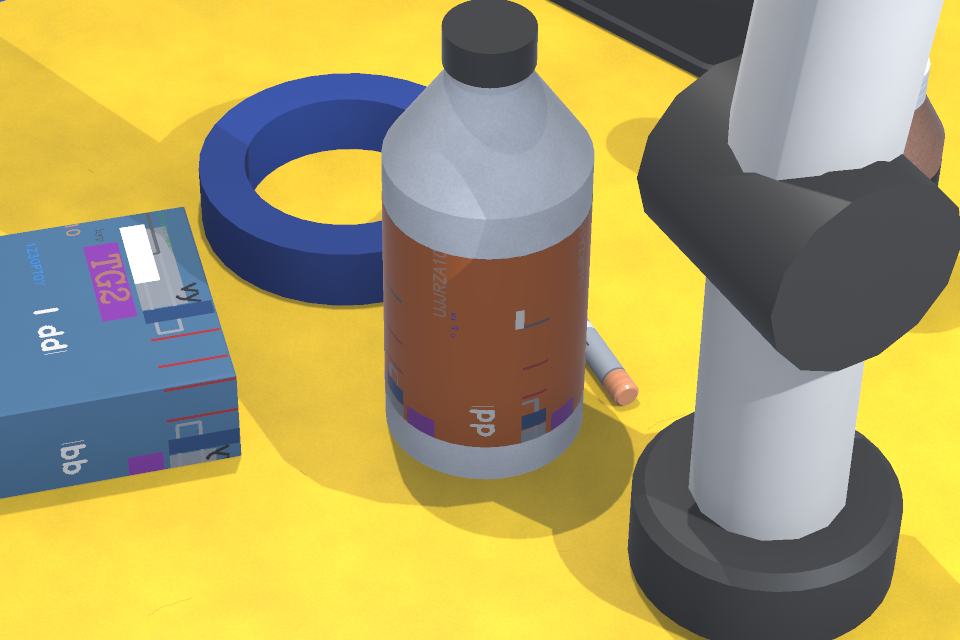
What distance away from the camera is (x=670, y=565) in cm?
89.0

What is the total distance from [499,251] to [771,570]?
0.431 ft

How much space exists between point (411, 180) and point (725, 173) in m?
0.121

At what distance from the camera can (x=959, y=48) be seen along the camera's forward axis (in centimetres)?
114.9

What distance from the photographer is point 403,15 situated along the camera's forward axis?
1.162m

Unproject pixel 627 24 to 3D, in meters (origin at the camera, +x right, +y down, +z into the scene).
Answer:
(0.060, -0.120, 1.146)

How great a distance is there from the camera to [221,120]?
3.503 feet

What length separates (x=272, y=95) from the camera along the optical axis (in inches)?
42.51

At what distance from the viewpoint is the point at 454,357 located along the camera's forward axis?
92.3cm

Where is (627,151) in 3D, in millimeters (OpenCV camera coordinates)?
(57, -65, 1095)

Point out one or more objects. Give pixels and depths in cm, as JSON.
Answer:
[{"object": "bottle", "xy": [486, 255], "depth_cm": 89.2}]

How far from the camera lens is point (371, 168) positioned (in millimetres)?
1085

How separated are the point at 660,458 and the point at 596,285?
133mm

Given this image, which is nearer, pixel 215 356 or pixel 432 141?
pixel 432 141

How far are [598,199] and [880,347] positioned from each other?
25.7 centimetres

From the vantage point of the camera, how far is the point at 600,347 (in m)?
0.994

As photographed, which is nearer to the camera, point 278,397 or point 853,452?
point 853,452
